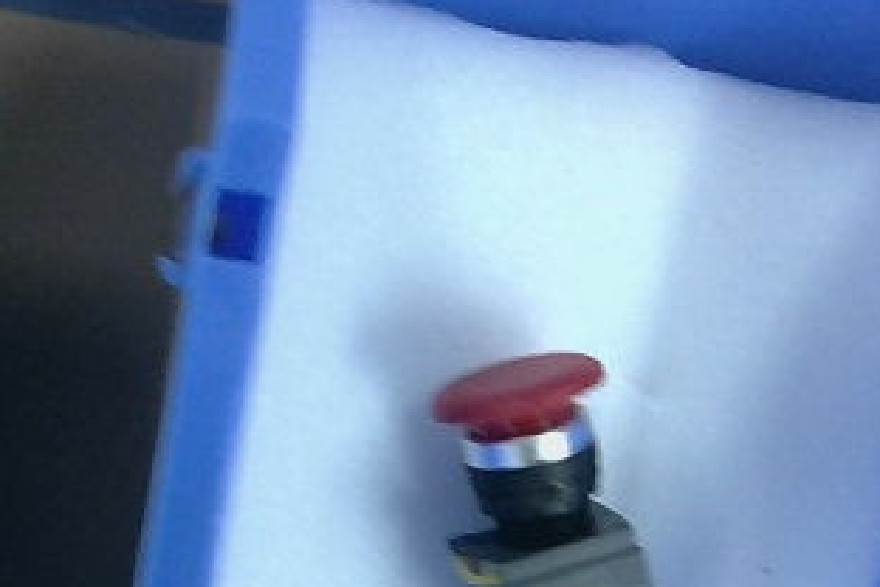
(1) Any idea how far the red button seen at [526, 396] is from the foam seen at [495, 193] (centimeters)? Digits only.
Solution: 5.5
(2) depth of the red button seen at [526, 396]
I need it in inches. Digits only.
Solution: 10.9
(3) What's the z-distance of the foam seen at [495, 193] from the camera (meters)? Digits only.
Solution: 0.303
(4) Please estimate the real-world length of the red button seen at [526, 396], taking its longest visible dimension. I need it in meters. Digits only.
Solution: 0.037
